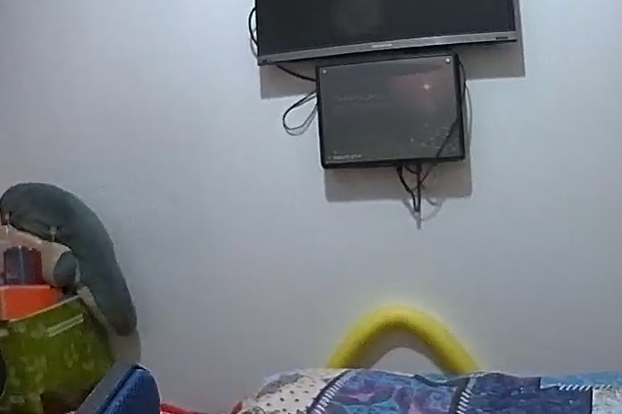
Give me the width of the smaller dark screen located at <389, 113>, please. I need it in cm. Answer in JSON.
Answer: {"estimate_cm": 41.1}
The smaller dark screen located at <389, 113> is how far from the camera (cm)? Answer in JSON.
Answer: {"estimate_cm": 149.7}
